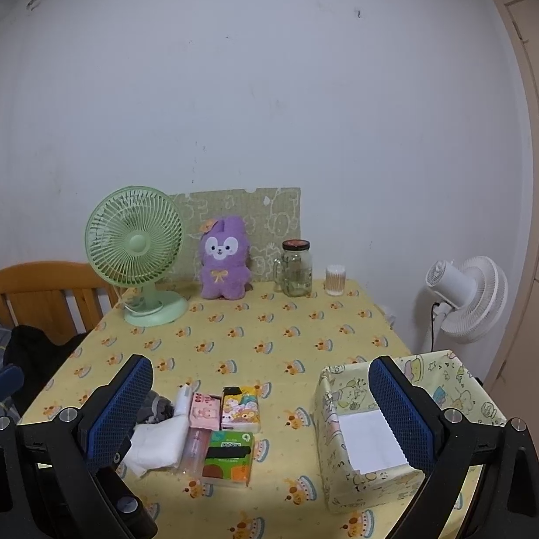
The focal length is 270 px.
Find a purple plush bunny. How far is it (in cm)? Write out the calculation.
Position in the image: (224, 245)
Opposite edges: (223, 217), (227, 298)
Apparent span = √((227 - 223)² + (298 - 217)²) = 81 px
Physical span ≈ 22.5 cm
Distance = focal length × physical span / apparent span = 270 × 22.5 / 81 = 75.0 cm
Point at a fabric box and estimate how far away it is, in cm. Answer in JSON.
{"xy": [343, 391], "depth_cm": 31.0}
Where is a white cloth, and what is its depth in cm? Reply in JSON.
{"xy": [156, 445], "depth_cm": 25.8}
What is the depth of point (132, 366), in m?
0.096
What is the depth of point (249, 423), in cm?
31.8
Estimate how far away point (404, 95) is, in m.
0.602
